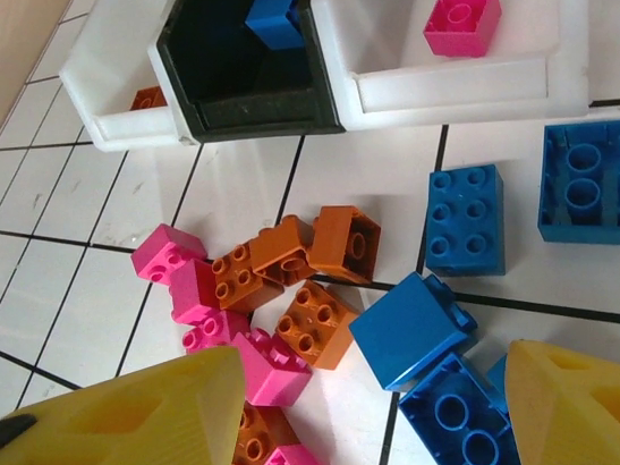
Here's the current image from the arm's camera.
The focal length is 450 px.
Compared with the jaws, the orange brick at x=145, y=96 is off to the left.
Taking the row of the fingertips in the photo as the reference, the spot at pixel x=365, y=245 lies above it.
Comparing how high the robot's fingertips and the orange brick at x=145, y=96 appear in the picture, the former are lower.
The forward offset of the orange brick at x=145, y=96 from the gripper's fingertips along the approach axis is 31.0 centimeters.
